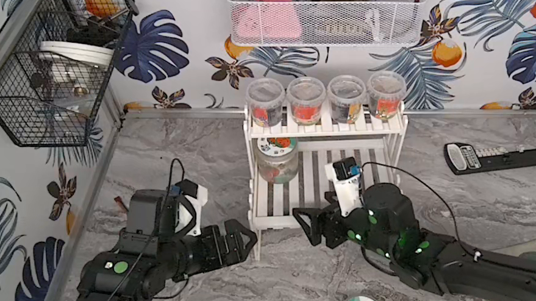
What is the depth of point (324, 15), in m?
0.964
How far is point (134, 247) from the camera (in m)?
0.585
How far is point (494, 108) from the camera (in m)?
1.291
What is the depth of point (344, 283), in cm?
93.6
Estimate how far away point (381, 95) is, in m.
0.798
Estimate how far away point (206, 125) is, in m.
1.222
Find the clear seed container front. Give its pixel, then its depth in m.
(306, 96), 0.795 m
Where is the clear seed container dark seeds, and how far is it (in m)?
(347, 93), 0.801 m
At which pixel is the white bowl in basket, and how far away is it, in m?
(87, 53), 0.813 m
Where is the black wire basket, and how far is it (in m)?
(41, 84), 0.944 m
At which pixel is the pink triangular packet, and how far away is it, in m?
(272, 15), 0.962 m
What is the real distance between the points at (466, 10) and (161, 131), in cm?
81.3
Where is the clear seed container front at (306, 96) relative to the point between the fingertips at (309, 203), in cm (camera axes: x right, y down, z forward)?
-0.5, -19.0, -4.6
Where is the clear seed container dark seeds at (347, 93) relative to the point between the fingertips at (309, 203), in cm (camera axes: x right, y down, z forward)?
6.8, -19.7, -4.1
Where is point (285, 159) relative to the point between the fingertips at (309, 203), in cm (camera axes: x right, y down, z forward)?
-4.6, -8.2, 3.8
